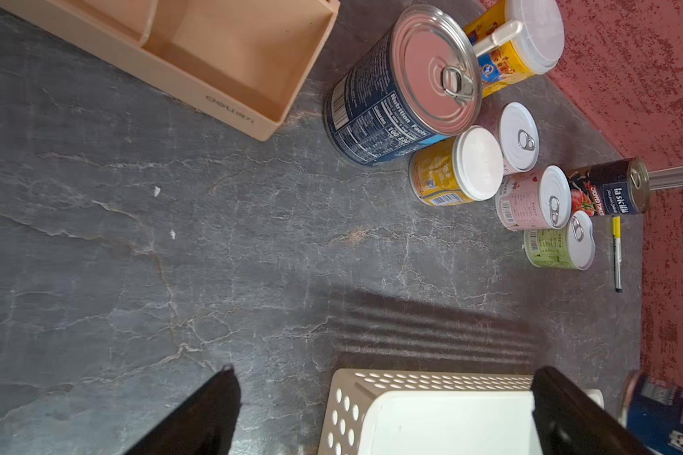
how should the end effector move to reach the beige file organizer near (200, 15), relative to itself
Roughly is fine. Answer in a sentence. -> Expressed in the hand's own frame, the displacement to the beige file organizer near (200, 15) is 0.13 meters to the left, 0.11 meters up and 0.19 meters forward.
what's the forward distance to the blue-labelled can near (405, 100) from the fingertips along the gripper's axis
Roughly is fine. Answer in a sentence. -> Only counting the approach direction, the blue-labelled can near (405, 100) is forward of the fingertip plane by 0.14 meters.
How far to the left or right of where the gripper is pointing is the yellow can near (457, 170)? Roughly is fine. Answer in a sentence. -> To line the gripper up with the yellow can near (457, 170), it needs to move 0.06 meters to the right.
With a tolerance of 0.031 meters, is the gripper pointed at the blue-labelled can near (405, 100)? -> no
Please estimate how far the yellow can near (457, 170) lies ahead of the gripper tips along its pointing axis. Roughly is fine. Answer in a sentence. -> Counting only the direction the gripper points, the yellow can near (457, 170) is ahead of the jaw tips by 0.20 meters.
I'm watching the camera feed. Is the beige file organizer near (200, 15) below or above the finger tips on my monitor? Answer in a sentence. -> In the shot, the beige file organizer near (200, 15) is above the finger tips.
